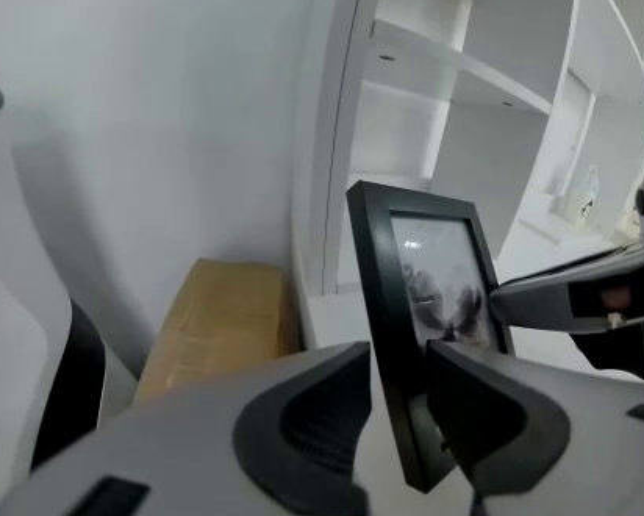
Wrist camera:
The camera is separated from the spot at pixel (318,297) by 10 inches.
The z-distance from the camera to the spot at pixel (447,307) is 4 inches.
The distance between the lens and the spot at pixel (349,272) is 10 inches.
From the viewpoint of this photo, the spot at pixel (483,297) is 5 inches away.
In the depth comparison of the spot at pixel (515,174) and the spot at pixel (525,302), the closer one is the spot at pixel (525,302).
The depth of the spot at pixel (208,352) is 11 inches.
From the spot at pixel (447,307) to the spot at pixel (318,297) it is 6 inches.
